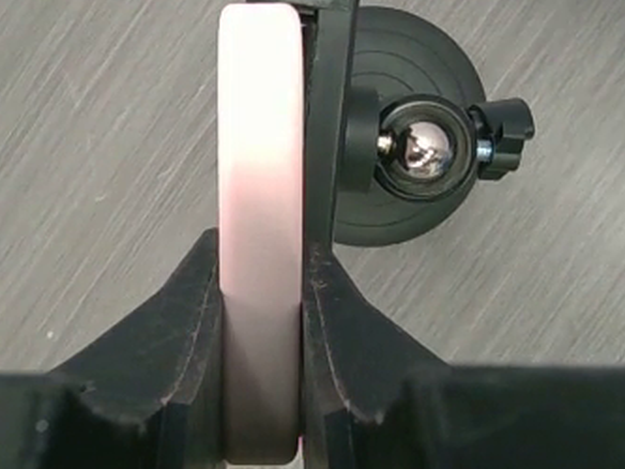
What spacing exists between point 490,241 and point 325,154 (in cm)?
23.3

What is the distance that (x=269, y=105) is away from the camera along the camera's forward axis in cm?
11.2

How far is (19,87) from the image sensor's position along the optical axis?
0.505 m

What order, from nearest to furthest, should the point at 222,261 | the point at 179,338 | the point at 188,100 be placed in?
the point at 179,338 < the point at 222,261 < the point at 188,100

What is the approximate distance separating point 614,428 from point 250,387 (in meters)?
0.084

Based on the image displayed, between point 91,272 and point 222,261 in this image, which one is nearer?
point 222,261

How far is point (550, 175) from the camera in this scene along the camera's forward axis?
412 millimetres

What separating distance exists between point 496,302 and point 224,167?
1.067 feet

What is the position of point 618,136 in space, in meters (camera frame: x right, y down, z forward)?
(0.167, -0.054, 0.404)

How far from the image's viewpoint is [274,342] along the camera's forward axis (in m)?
0.114

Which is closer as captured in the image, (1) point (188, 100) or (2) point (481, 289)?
(2) point (481, 289)

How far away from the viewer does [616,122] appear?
1.329ft

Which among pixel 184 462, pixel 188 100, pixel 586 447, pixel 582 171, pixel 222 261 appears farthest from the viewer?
pixel 188 100

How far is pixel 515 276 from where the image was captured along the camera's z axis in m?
0.412

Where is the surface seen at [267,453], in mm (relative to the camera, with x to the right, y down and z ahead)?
(-7, 33, 115)

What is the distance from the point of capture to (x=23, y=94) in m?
0.503

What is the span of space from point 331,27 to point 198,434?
150 mm

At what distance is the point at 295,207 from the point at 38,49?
1.485ft

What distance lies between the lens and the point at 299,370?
112 mm

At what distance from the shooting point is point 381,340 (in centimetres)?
9.4

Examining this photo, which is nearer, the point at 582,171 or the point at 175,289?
the point at 175,289

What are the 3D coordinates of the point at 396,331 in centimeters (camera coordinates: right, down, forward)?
(1.1, 1.2, 9.8)
